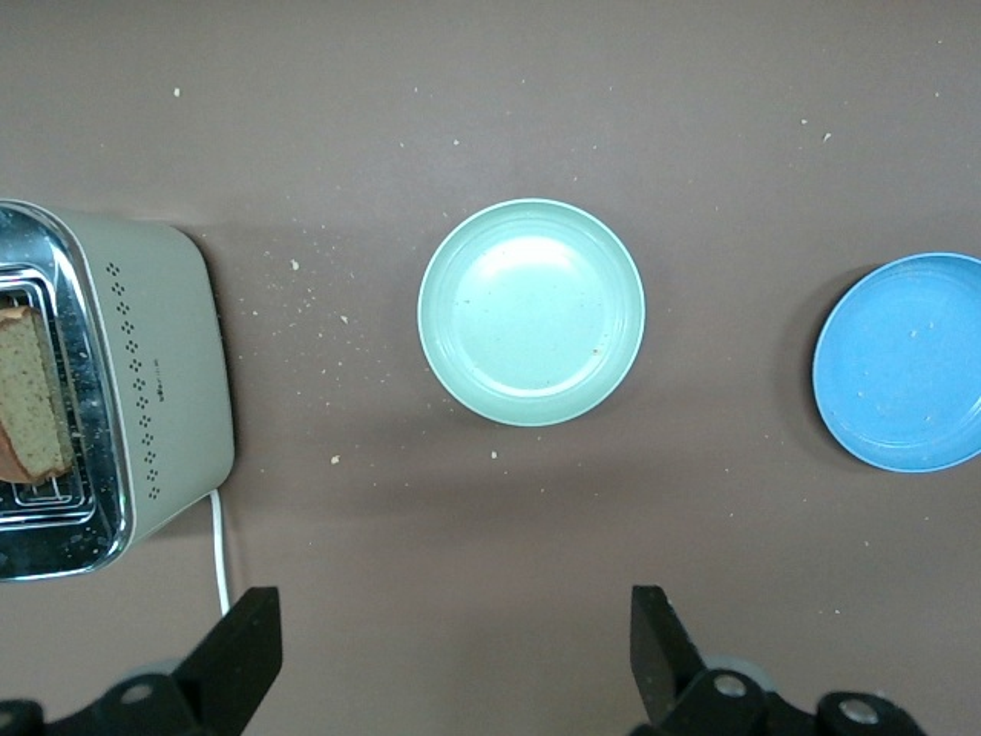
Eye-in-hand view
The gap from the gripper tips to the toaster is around 35 cm.
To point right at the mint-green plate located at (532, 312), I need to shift 4 cm to the right and 9 cm up.
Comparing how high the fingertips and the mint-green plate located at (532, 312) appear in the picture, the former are lower.
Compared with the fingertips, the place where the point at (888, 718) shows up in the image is lower.
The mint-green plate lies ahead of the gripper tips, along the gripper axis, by 38 cm.
